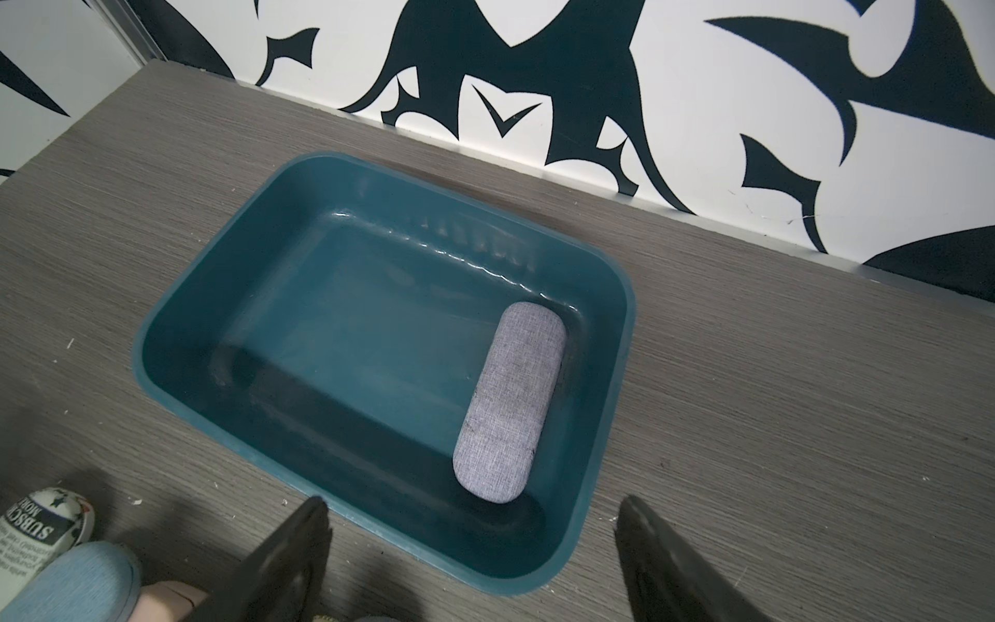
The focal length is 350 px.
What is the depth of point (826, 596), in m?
0.257
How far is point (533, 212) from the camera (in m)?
0.413
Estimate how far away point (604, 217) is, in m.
0.410
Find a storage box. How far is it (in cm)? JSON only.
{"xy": [378, 351], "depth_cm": 32.8}
